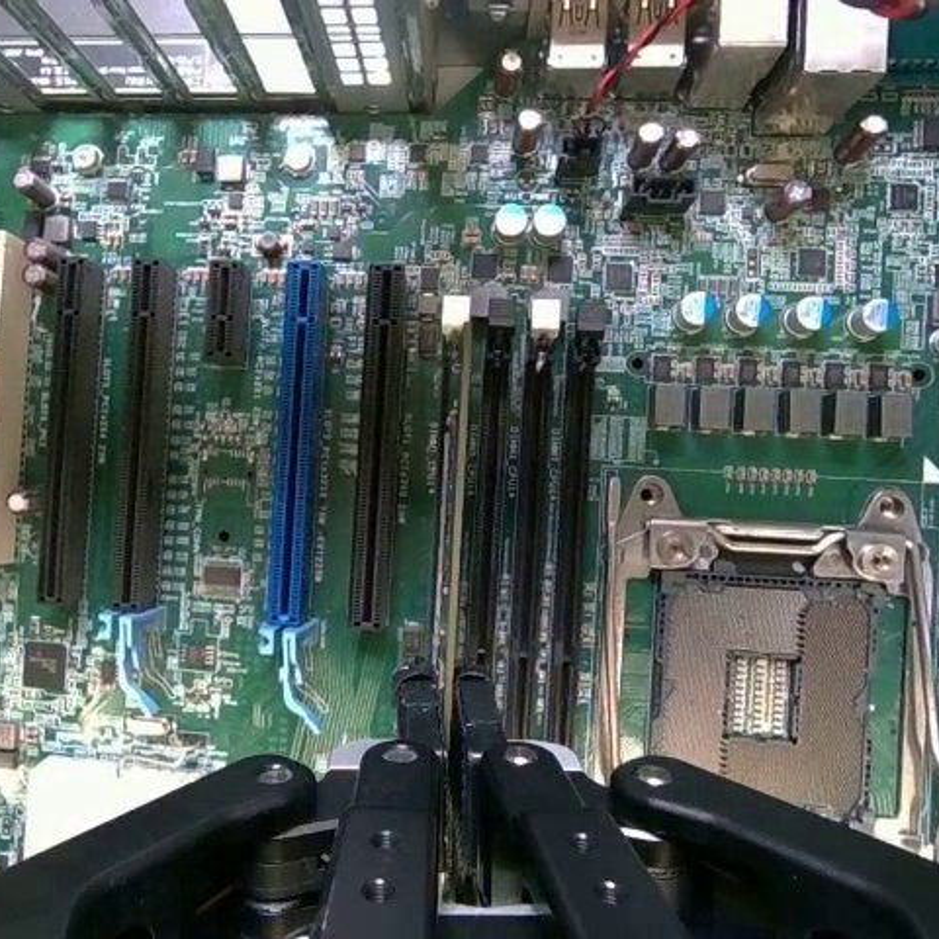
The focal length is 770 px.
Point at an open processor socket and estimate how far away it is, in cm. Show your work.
Pixel: (754, 675)
Opposite edges: (600, 655), (936, 675)
Size in pixels = √((936 − 600)² + (675 − 655)²) = 337 px
Actual size ≈ 7.7 cm
Depth = focal length × actual size ÷ size in pixels = 770 × 7.7 ÷ 337 = 17.6 cm
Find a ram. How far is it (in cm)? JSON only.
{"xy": [445, 509], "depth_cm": 19.1}
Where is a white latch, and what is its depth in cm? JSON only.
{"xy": [452, 310], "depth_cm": 17.7}
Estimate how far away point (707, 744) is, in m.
0.184
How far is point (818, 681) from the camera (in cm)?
18.2
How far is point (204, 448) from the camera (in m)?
0.202
